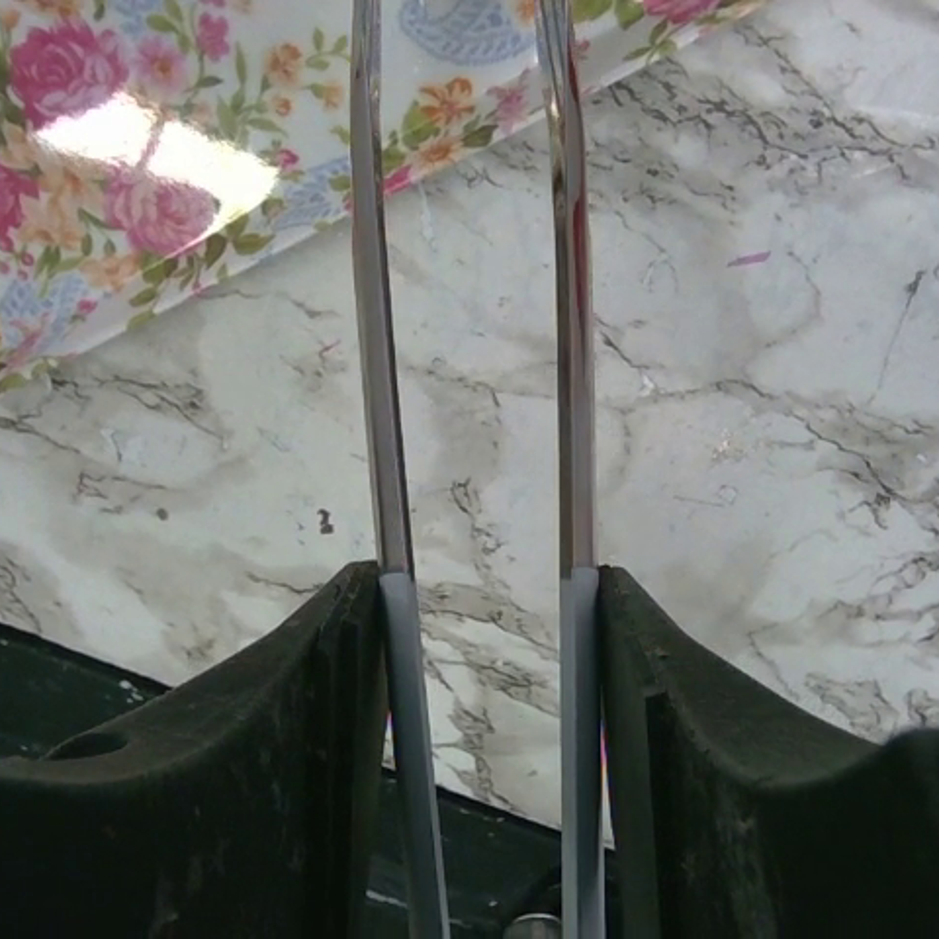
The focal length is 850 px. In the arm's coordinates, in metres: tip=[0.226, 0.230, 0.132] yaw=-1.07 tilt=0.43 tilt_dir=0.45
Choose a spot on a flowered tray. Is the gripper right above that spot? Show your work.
Flowered tray: pixel (147, 165)
Spot straight below the gripper: (498, 368)
Offset right in the picture ≈ -0.091 m
Offset up in the picture ≈ 0.060 m
Picture right, in the arm's axes = (cos(yaw), sin(yaw)) = (cos(-1.07), sin(-1.07)) = (0.480, -0.877)
Picture up, in the arm's axes = (-sin(yaw), cos(yaw)) = (0.877, 0.480)
Move = offset right · picture right + offset up · picture up = -0.091 · (0.480, -0.877) + 0.060 · (0.877, 0.480) = (0.009, 0.109) m
New position = tip + move = (0.226, 0.230) + (0.009, 0.109) = (0.235, 0.339) m
Length of the move = √(0.009² + 0.109²) = 0.109 m
Lined up (within 0.02 m)? 0.109 ≥ 0.02, so no
